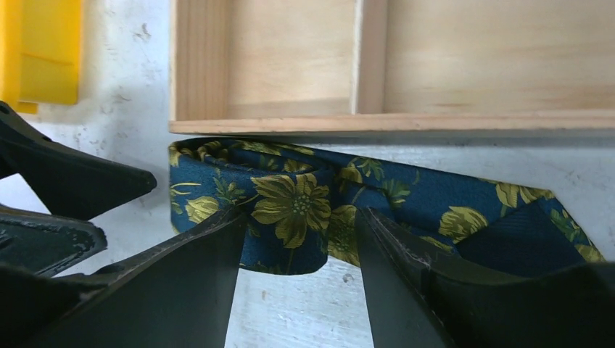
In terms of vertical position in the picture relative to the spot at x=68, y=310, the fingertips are further up.
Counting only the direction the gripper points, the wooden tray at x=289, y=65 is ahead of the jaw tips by 3.8 inches.
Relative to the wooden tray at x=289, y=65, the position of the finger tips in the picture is lower.
